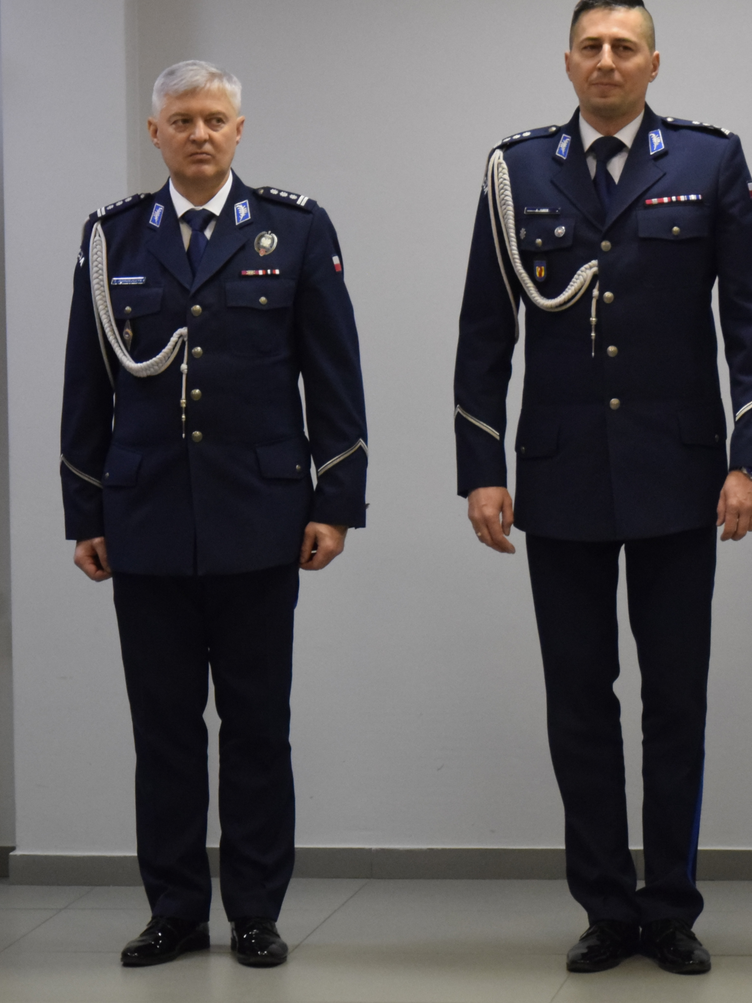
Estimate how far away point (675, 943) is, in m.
9.479
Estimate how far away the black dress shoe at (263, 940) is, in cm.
968.6
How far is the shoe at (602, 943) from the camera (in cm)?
956.3
